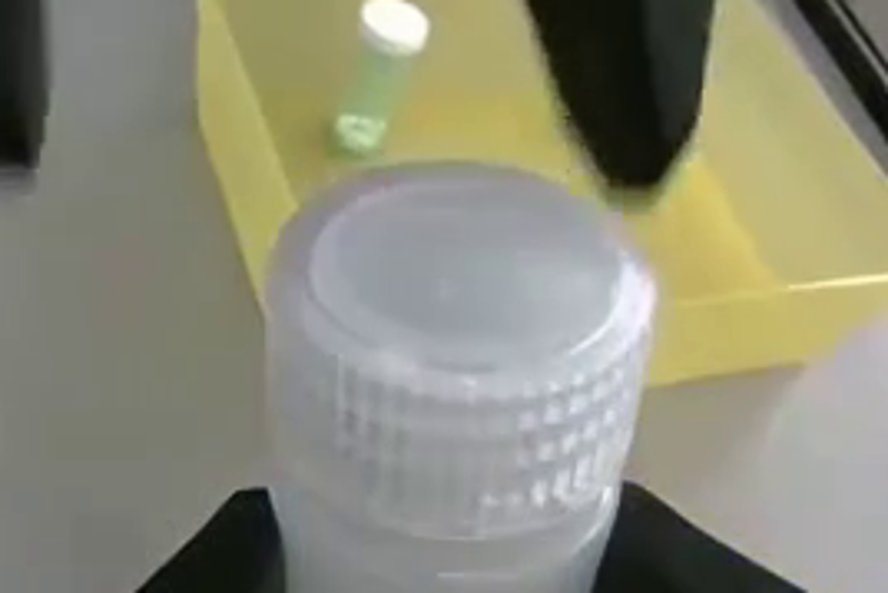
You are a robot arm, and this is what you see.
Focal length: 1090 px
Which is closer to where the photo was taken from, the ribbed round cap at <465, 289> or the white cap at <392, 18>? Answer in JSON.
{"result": "ribbed round cap"}
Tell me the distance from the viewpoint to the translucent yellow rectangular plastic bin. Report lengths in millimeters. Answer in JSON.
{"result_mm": 456}
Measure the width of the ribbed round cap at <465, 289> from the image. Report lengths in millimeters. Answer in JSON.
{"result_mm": 29}
